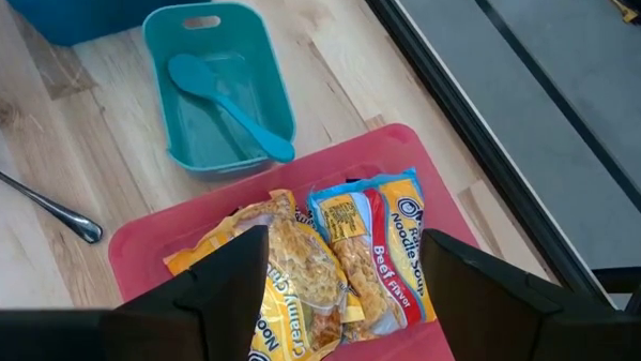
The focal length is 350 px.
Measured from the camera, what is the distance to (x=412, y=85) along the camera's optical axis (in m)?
0.411

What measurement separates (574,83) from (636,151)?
457 millimetres

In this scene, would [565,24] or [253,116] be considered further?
[565,24]

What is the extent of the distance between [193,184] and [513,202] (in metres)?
0.333

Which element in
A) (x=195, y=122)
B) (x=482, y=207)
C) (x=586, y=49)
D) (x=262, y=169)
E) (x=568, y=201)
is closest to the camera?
(x=262, y=169)

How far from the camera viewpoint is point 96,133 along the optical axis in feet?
1.012

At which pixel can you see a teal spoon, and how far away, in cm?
(193, 75), 33.6 cm

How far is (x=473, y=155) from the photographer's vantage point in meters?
0.399

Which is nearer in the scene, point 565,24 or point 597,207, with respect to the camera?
point 597,207

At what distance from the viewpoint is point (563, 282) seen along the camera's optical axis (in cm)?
36.9

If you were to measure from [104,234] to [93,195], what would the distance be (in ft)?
0.116

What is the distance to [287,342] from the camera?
24.9 centimetres

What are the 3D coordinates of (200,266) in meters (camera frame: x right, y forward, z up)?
(-0.027, 0.077, -0.019)

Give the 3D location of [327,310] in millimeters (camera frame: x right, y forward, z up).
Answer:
(5, 253, -94)

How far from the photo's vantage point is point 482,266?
7.7cm

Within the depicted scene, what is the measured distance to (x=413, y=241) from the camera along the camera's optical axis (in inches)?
11.37

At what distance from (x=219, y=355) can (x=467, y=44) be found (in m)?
1.987

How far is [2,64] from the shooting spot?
1.008ft
